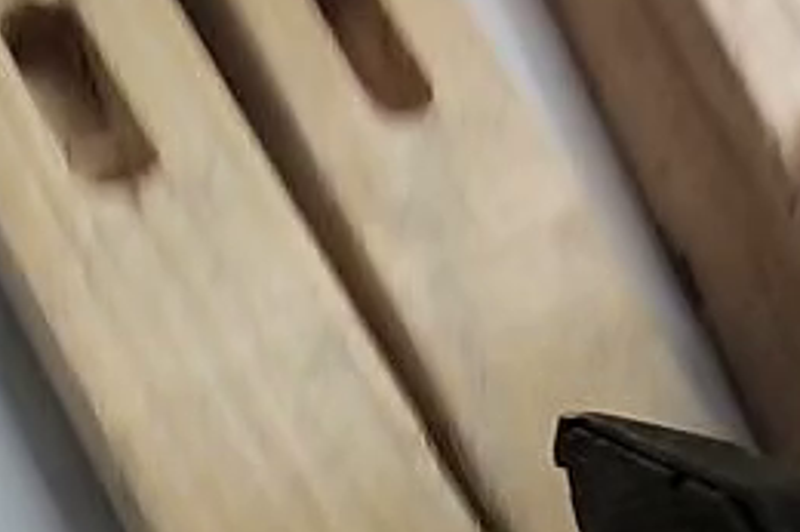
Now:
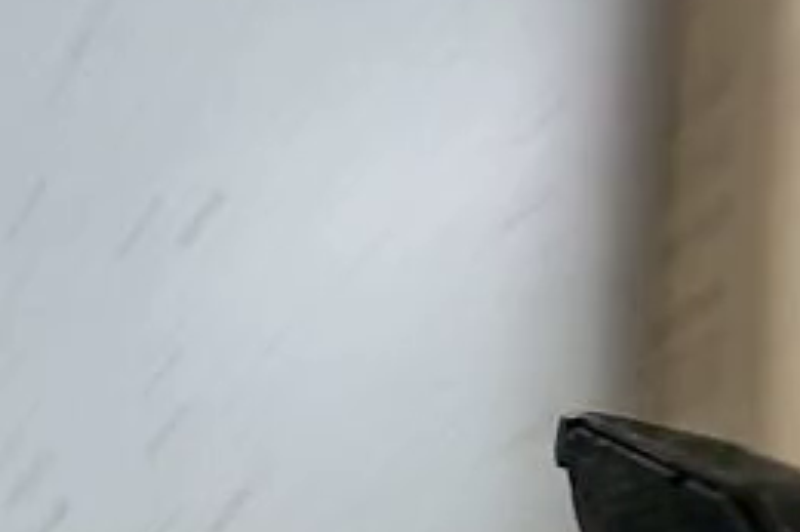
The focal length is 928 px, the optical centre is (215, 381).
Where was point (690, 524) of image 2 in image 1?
on the gripper
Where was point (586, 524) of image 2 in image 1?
on the gripper
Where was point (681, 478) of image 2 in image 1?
on the gripper
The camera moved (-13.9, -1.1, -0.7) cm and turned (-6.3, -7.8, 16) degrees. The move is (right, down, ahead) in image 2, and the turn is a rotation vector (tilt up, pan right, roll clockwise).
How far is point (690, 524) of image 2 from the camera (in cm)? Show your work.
Same point in image 1: it moves with the camera, so can't triangulate
Depth: about 7.2 cm
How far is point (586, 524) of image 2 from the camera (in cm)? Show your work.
Same point in image 1: it moves with the camera, so can't triangulate
Depth: about 9.3 cm
